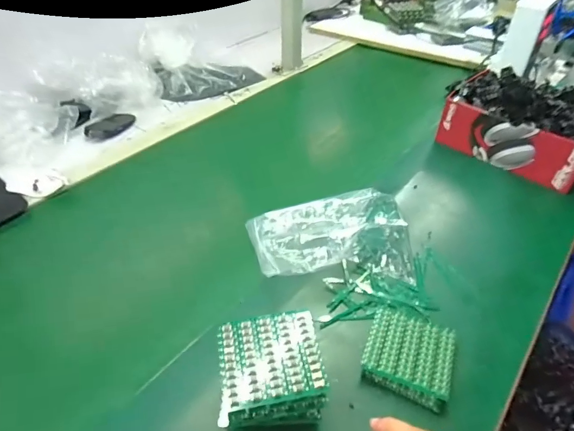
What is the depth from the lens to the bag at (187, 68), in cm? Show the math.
Edges: (146, 28), (243, 88)
Actual span parallel to the image plane ≈ 27.6 cm
Span in pixels = sqrt((243 - 146)^2 + (88 - 28)^2) = 114 px
Focal length ≈ 390 px
Distance from the camera = focal length * actual span / span in pixels = 390 * 27.6 / 114 = 94.4 cm
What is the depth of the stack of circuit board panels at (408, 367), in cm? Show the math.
Edges: (364, 345), (452, 377)
Actual span parallel to the image plane ≈ 10.1 cm
Span in pixels = sqrt((452 - 364)^2 + (377 - 345)^2) = 94 px
Distance from the camera = focal length * actual span / span in pixels = 390 * 10.1 / 94 = 41.9 cm
